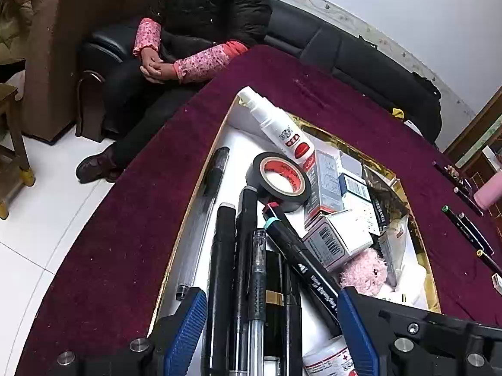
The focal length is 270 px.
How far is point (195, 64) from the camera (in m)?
0.713
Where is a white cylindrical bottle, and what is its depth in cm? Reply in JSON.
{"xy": [276, 124], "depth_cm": 24.1}
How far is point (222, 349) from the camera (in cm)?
13.6
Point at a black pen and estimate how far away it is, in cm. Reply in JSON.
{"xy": [466, 221], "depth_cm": 46.0}
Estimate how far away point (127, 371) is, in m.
0.061
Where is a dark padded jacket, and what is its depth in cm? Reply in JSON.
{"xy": [223, 4], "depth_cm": 62.5}
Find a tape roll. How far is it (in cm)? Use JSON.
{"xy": [290, 196], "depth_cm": 22.3}
